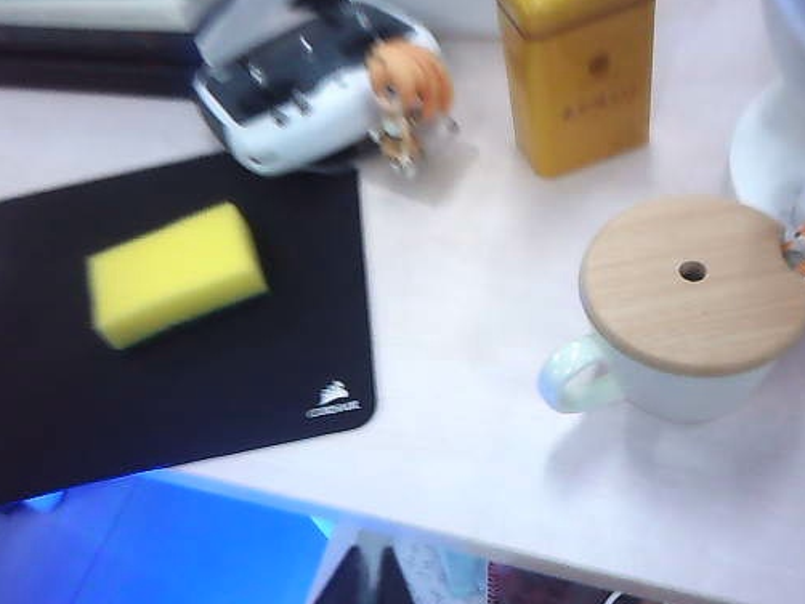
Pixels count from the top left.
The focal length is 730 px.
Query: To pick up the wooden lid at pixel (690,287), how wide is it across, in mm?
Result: 95 millimeters
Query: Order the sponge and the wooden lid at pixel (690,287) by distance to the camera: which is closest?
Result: the wooden lid
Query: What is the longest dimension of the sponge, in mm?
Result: 106 millimeters
